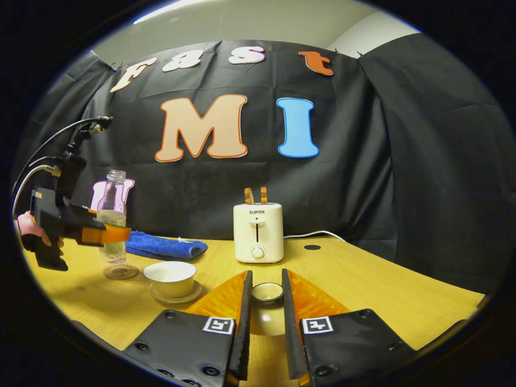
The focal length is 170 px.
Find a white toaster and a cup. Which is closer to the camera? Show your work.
White toaster: at (258, 218), depth: about 42.6 cm
Cup: at (170, 274), depth: about 23.8 cm
Depths: 23.8 < 42.6
Closer to the camera: cup
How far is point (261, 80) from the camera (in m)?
0.672
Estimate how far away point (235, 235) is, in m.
0.448
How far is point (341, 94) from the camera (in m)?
0.710
